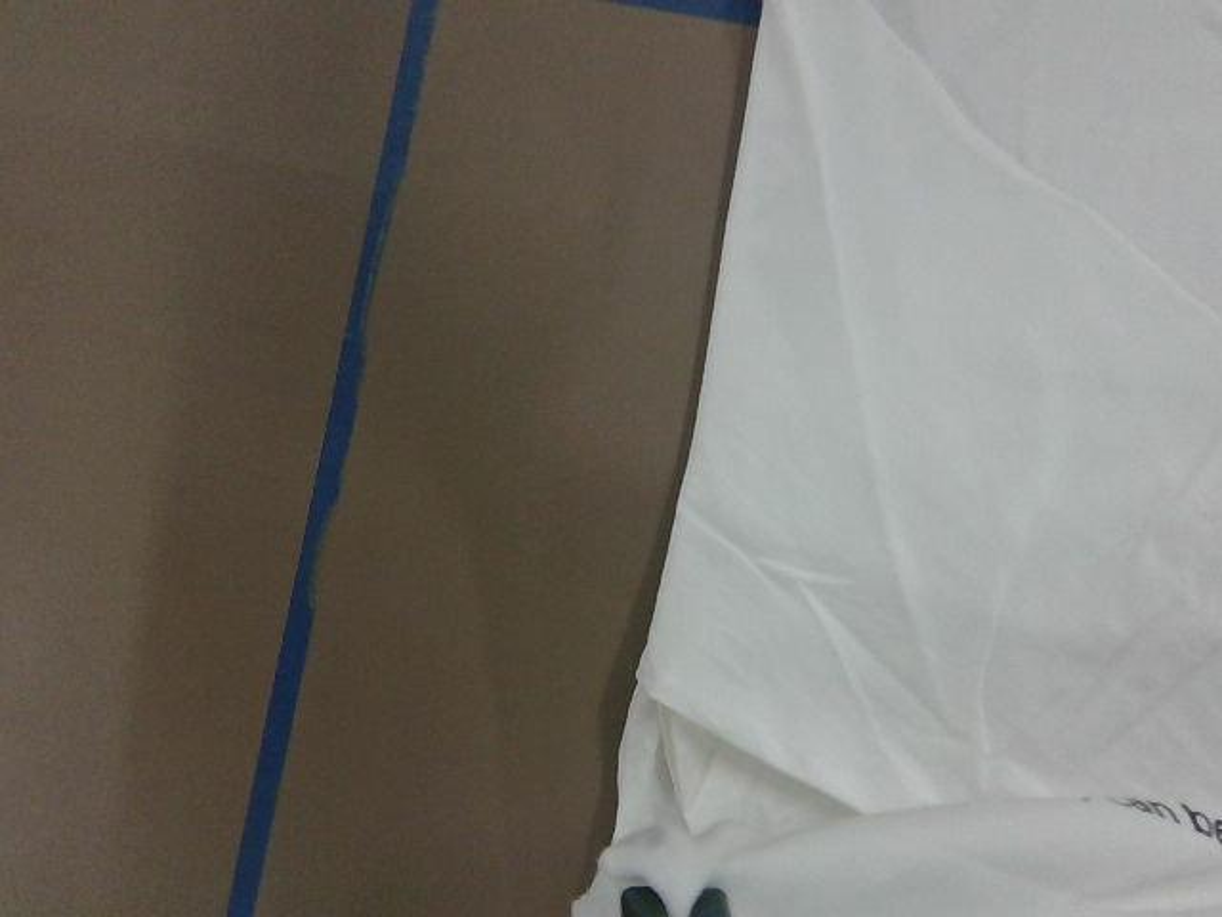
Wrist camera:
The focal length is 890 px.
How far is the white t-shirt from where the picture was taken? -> 300 mm.
